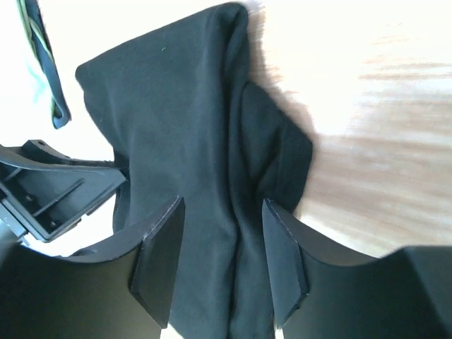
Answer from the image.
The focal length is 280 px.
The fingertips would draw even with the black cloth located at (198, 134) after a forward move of 4 centimetres.
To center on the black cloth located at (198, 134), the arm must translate left.
